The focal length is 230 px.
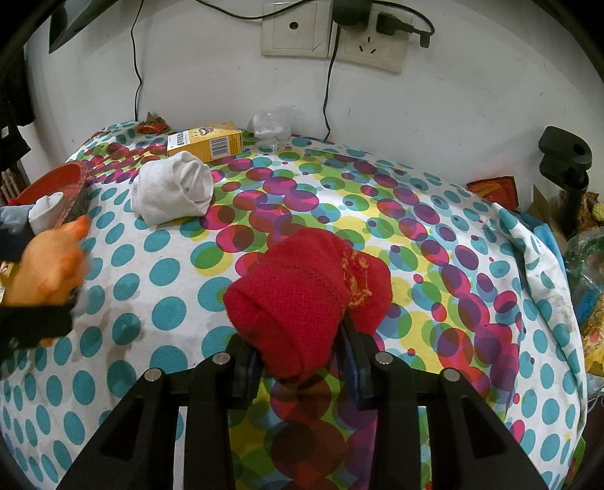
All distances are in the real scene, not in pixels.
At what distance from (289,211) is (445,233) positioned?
14.4 cm

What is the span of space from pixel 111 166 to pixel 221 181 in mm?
212

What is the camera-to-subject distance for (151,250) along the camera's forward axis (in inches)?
5.99

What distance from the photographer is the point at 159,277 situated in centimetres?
13.8

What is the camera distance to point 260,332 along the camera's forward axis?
78 millimetres

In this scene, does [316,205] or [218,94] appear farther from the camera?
[218,94]

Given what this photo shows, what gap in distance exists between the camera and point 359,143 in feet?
0.877

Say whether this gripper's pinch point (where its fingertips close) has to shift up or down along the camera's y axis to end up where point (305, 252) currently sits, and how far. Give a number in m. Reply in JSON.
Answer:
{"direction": "up", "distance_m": 0.038}

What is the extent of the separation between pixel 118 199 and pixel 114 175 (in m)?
0.077

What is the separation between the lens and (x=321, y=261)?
97mm

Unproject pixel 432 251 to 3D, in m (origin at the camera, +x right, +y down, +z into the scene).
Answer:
(0.108, -0.004, 0.169)

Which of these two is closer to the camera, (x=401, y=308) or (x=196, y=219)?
(x=401, y=308)

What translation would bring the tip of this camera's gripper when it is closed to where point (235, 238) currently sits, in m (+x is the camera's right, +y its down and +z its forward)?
(-0.049, -0.049, 0.036)

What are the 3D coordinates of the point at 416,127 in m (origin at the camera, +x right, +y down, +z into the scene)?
(0.138, -0.155, 0.223)

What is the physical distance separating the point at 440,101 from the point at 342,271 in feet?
0.811

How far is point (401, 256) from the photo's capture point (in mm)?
164

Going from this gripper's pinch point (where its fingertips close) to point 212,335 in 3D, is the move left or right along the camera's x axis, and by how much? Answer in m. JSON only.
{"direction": "left", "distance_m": 0.051}

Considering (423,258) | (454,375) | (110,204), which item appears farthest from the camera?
(110,204)

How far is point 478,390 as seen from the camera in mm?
96

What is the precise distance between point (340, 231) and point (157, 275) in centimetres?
13.8

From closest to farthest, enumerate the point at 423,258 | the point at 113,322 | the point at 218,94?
the point at 113,322, the point at 423,258, the point at 218,94

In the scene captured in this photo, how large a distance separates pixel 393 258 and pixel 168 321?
0.519 ft

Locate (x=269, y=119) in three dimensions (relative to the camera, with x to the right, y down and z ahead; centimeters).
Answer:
(-3.8, -16.6, 24.6)

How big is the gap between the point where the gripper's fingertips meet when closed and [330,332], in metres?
0.046

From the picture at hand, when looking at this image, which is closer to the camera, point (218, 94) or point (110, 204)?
point (110, 204)

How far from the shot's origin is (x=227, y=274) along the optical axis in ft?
0.474

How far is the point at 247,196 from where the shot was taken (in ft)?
0.646
